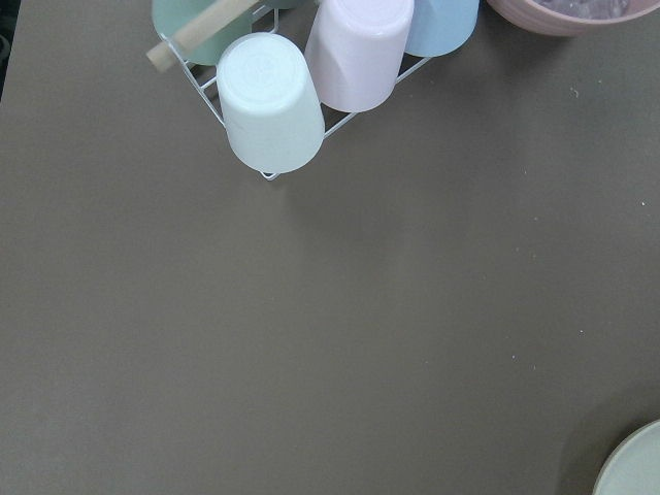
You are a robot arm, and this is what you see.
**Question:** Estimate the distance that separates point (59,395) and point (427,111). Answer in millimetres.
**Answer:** 438 millimetres

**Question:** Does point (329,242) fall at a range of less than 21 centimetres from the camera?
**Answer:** no

